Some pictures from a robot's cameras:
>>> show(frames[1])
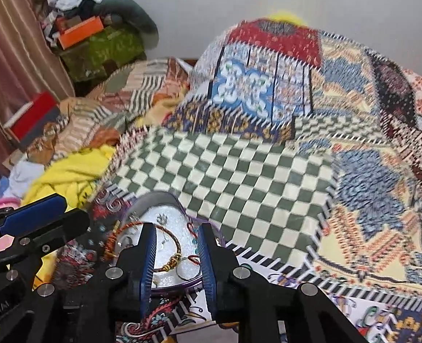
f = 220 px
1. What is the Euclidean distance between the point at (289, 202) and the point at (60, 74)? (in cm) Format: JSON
{"result_cm": 170.6}
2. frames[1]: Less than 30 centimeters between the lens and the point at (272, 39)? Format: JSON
{"result": false}
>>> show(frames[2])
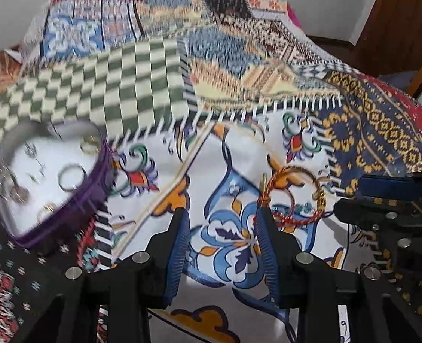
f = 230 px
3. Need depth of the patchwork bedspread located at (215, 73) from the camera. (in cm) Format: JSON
{"result_cm": 20.8}
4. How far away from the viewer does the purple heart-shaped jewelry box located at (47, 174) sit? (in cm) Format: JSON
{"result_cm": 13.4}
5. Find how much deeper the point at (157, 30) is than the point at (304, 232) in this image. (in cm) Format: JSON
{"result_cm": 22.1}
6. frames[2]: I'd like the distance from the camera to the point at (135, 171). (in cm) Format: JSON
{"result_cm": 17.2}
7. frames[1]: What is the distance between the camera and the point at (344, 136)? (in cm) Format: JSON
{"result_cm": 29.7}
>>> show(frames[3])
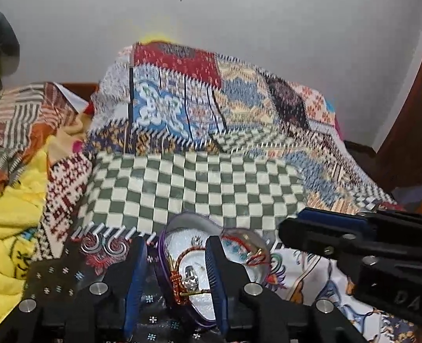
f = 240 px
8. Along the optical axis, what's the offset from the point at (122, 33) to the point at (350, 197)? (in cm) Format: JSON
{"result_cm": -71.3}
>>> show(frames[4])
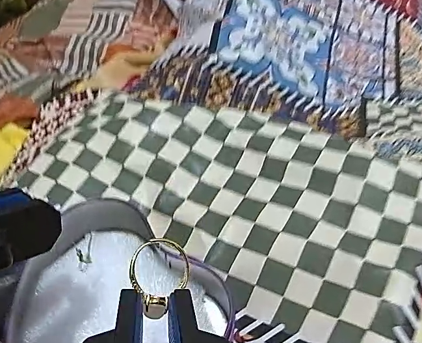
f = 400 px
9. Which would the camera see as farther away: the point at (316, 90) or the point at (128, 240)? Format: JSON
{"result": "point at (316, 90)"}
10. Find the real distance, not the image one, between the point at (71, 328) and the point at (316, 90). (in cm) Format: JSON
{"result_cm": 34.2}
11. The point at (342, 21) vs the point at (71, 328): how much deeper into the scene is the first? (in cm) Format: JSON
{"result_cm": 29.9}
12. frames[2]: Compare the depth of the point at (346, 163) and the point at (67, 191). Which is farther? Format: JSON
{"result": "point at (346, 163)"}
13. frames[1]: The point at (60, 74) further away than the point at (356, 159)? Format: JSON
{"result": true}
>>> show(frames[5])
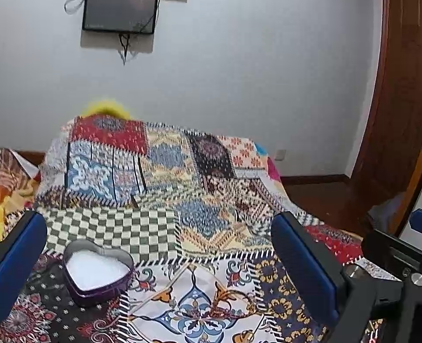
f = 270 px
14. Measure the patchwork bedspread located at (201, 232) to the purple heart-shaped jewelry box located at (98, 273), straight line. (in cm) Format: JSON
{"result_cm": 19.6}
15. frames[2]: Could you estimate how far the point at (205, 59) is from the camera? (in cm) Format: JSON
{"result_cm": 21.1}
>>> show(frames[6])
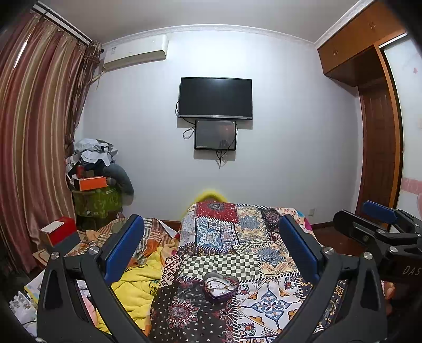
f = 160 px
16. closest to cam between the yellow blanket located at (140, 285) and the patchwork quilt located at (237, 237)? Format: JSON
{"result": "yellow blanket"}
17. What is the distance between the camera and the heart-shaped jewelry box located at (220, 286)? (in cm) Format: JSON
{"result_cm": 35.5}
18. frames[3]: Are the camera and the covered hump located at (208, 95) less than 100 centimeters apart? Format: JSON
{"result": true}
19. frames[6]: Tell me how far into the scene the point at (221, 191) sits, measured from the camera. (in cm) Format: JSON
{"result_cm": 166.0}
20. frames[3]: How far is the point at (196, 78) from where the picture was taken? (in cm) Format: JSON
{"result_cm": 57.4}
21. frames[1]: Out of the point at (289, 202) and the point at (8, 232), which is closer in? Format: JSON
{"result": "point at (8, 232)"}
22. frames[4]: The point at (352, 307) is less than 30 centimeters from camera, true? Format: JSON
{"result": true}
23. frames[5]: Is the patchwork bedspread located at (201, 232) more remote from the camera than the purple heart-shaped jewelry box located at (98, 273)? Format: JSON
{"result": true}
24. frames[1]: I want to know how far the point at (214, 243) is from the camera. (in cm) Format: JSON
{"result_cm": 10.2}
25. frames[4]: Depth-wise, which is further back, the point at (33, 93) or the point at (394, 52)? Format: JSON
{"result": "point at (33, 93)"}
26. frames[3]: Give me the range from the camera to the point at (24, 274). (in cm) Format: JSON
{"result_cm": 19.9}
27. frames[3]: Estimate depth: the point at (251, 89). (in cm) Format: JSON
{"result_cm": 64.7}
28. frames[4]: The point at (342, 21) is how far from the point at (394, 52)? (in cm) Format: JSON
{"result_cm": 7.3}
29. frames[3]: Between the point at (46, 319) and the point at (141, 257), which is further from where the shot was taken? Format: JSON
{"result": "point at (141, 257)"}
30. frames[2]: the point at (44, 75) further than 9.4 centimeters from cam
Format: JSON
{"result": true}
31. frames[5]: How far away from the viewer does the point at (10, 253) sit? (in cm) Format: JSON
{"result_cm": 7.0}
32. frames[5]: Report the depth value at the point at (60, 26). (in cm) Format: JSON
{"result_cm": 113.0}
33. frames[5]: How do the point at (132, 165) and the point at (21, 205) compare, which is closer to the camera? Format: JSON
{"result": "point at (21, 205)"}
